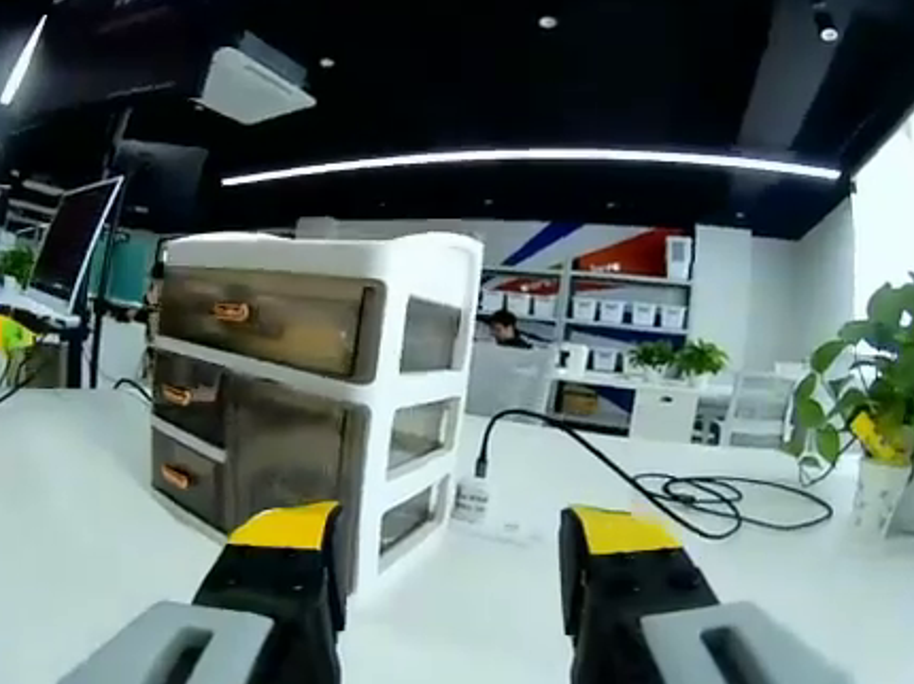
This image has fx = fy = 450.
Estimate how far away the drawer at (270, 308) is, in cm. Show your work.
Real size ~ 5.5 cm
Endpoints: (264, 359), (275, 272)
Size in pixels = sqrt((275 - 264)**2 + (359 - 272)**2) = 88 px
Distance from the camera = focal length * real size / size in pixels = 450 * 5.5 / 88 = 28.1 cm
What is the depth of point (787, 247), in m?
4.158
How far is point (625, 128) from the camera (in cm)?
345.2
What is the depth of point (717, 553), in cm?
32.7
